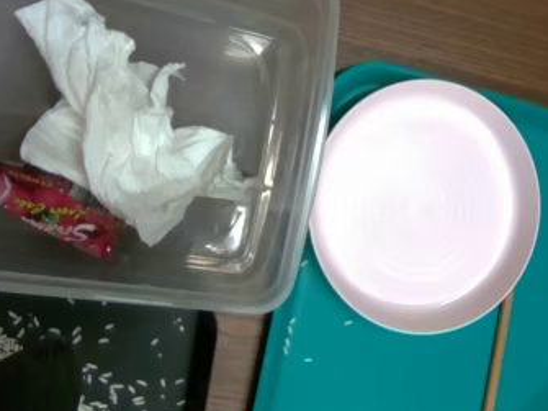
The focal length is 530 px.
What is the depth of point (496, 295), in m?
0.412
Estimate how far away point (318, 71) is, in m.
0.289
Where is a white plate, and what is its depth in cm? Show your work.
Pixel: (426, 215)
Edge pixels: (402, 331), (453, 84)
Span in pixels = sqrt((453 - 402)^2 + (331 - 84)^2) = 252 px
Real span ≈ 18.6 cm
Distance from the camera = focal length * real span / span in pixels = 530 * 18.6 / 252 = 39.1 cm
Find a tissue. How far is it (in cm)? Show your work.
Pixel: (102, 141)
Edge pixels: (78, 184), (157, 68)
Span in pixels = sqrt((157 - 78)^2 + (184 - 68)^2) = 140 px
Real span ≈ 8.7 cm
Distance from the camera = focal length * real span / span in pixels = 530 * 8.7 / 140 = 32.9 cm
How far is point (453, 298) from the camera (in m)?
0.413
